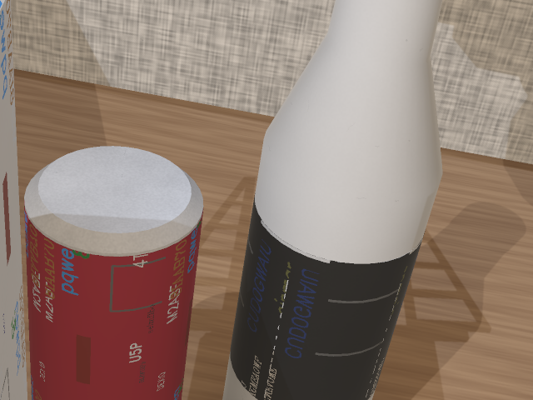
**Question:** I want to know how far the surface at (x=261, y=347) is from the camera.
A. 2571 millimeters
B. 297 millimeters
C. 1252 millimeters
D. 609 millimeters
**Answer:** B. 297 millimeters

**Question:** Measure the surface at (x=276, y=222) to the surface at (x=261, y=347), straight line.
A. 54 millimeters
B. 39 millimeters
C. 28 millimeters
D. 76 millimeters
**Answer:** A. 54 millimeters

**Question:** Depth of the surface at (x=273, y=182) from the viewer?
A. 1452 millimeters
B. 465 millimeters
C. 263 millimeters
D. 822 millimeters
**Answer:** C. 263 millimeters

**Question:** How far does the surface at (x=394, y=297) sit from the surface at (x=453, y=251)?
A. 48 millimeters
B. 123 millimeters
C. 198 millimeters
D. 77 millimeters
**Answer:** C. 198 millimeters

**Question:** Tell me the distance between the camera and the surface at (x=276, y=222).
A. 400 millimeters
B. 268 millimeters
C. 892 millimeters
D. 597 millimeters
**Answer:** B. 268 millimeters

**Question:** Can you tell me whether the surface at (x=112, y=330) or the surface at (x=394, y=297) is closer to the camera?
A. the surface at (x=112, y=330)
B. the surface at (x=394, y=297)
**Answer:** A. the surface at (x=112, y=330)

